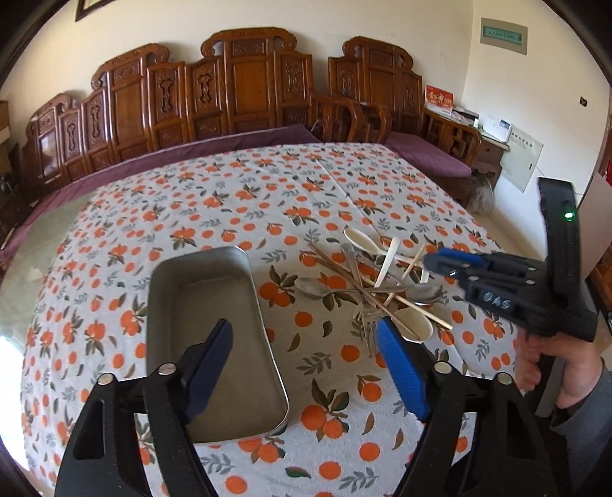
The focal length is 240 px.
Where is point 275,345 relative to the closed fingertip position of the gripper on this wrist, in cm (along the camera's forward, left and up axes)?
(11.4, 3.2, -5.8)

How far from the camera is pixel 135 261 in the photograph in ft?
1.029

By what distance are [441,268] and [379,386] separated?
0.136 metres

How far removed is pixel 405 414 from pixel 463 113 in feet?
6.499

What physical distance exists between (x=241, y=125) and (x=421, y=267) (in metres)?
1.179

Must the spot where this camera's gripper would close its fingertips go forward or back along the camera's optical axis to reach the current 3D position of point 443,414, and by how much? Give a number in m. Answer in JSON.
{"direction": "back", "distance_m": 0.080}

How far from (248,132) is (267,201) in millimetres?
887

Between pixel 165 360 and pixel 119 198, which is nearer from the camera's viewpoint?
pixel 165 360

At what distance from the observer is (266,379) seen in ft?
0.709

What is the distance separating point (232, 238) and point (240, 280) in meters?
0.090

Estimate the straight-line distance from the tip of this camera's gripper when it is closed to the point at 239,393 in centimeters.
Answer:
13.9

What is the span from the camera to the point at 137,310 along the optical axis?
0.255 meters

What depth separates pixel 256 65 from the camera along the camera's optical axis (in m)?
0.915

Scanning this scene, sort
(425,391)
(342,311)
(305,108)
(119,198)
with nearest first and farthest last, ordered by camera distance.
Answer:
(425,391) → (342,311) → (119,198) → (305,108)

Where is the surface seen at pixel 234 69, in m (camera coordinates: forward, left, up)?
(0.893, 0.374, 1.008)

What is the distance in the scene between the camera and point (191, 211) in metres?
0.406

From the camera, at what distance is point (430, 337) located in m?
0.254

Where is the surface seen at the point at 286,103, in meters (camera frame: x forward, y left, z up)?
(1.078, 0.106, 0.857)

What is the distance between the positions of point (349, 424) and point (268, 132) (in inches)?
48.32

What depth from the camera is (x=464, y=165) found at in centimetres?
97.2

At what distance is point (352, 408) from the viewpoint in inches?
7.76

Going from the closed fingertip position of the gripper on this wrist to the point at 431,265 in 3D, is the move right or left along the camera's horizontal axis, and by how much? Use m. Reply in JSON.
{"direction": "right", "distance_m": 0.120}

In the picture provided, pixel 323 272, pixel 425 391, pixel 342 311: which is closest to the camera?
pixel 425 391

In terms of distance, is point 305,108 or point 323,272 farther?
point 305,108

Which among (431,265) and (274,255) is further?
(274,255)

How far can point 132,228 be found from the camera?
0.369m

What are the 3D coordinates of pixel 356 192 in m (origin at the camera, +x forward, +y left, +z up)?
(0.474, -0.107, 0.142)
